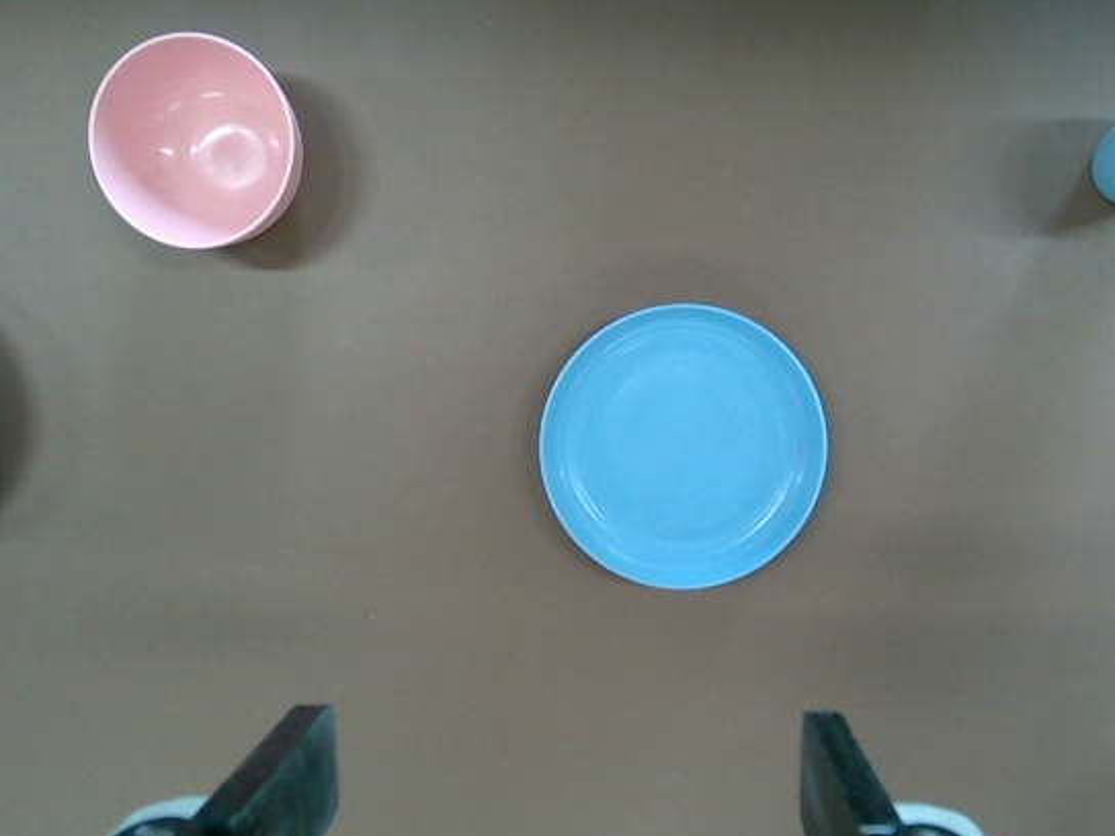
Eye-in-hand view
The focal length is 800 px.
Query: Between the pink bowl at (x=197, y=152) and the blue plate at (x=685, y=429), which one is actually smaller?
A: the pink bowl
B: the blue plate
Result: A: the pink bowl
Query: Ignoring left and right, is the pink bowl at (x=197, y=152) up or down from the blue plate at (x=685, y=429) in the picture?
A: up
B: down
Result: A: up
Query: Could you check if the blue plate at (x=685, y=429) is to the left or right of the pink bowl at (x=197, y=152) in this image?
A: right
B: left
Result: A: right
